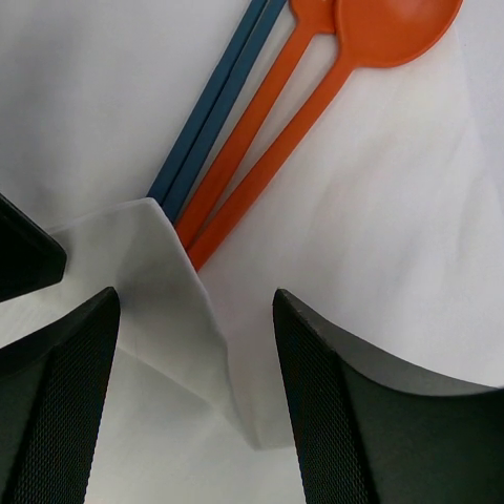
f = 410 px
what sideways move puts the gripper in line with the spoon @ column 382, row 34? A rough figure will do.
3 inches to the right
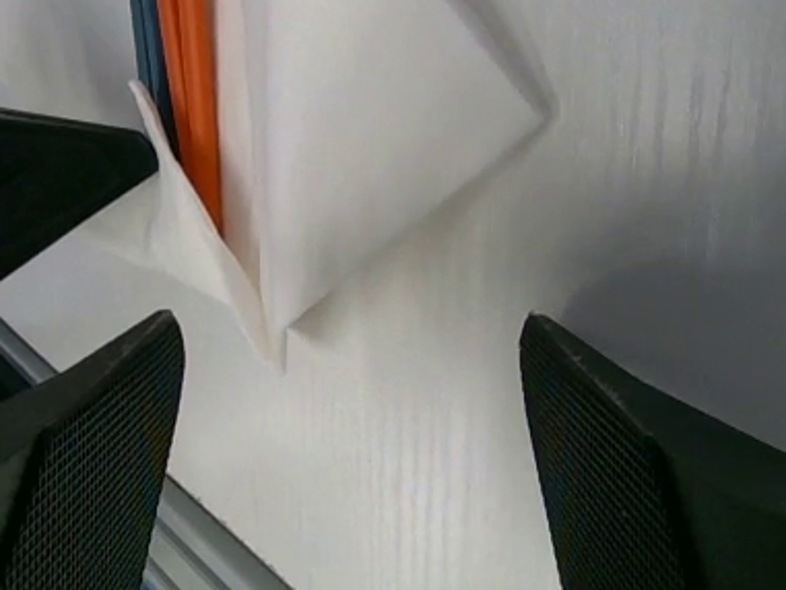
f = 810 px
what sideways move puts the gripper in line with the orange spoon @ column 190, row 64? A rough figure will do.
2 inches to the left
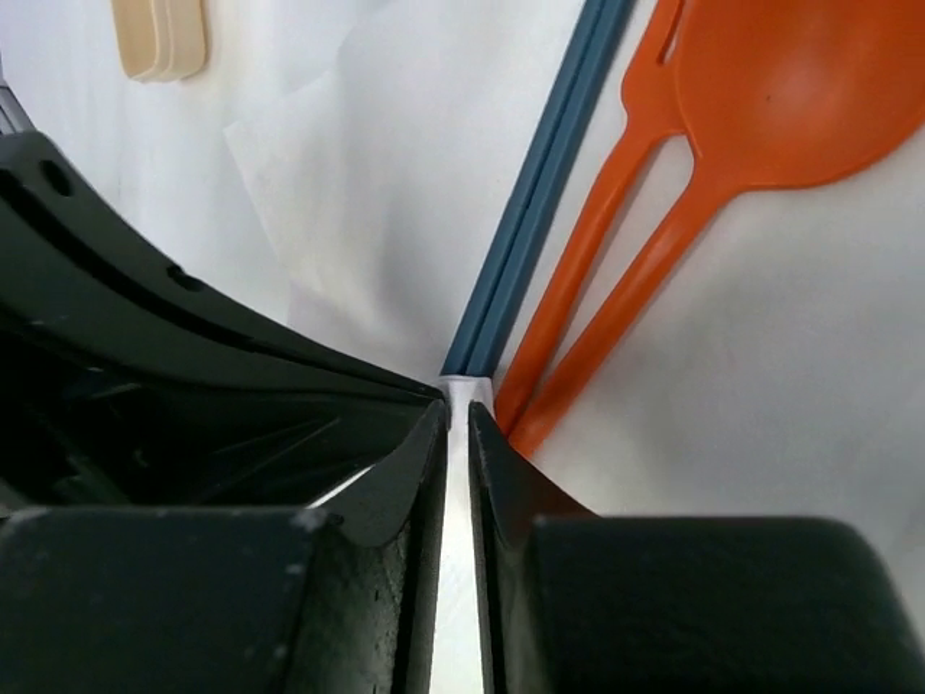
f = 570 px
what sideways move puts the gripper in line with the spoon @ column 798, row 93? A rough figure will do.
2 inches to the right
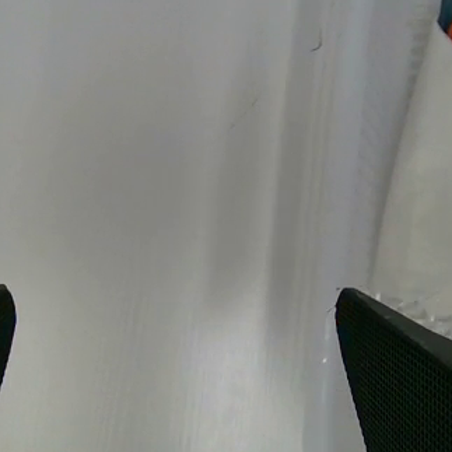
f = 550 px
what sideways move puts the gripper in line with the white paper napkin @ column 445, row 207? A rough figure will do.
7 inches to the right
